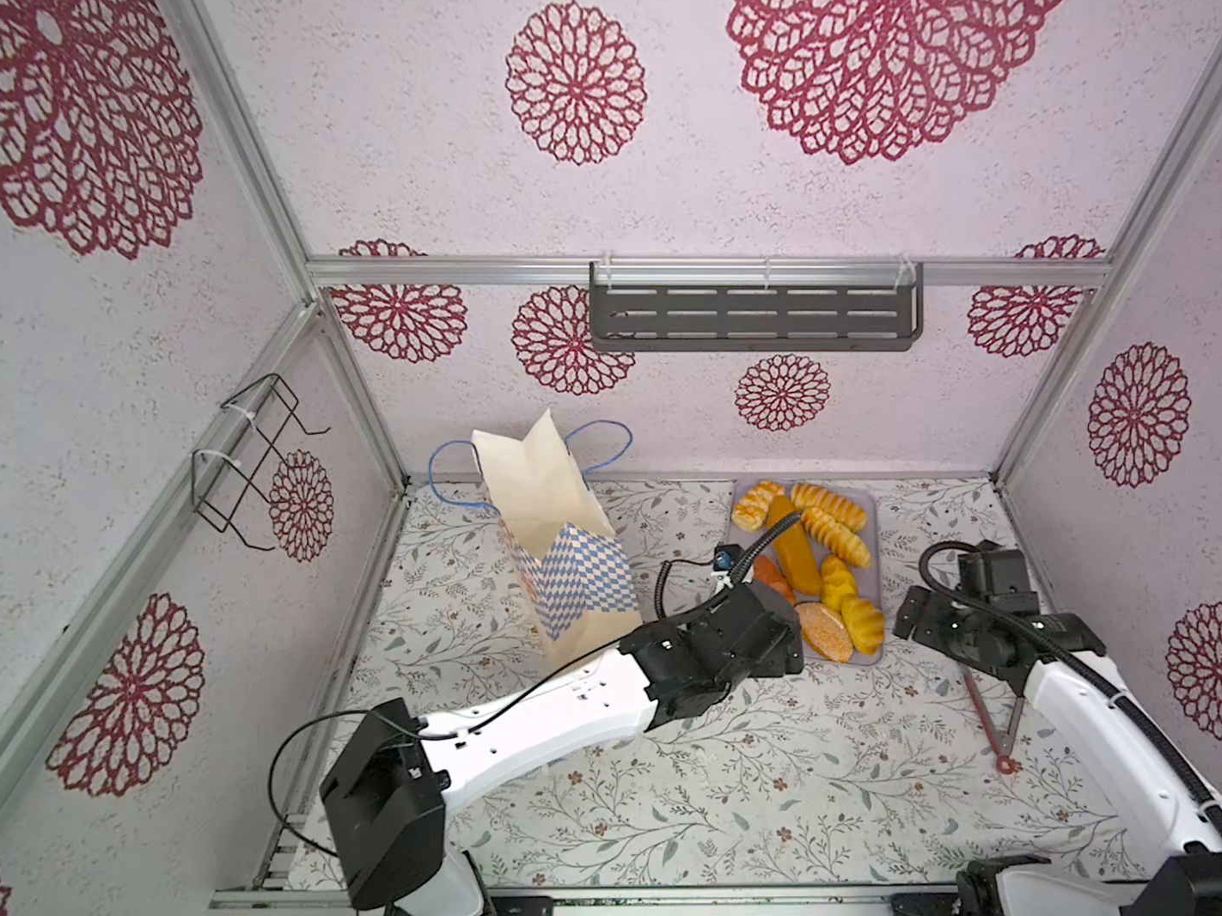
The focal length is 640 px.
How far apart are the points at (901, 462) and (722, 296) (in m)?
0.540
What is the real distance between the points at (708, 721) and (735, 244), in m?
0.697
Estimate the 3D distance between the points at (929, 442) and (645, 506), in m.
0.564
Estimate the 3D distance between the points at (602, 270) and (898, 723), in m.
0.784
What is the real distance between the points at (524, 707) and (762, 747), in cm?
51.2
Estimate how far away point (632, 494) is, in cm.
121.8
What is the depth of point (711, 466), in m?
1.275
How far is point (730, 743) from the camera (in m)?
0.904
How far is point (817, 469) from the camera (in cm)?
128.8
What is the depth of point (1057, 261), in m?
0.959
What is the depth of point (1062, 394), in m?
1.103
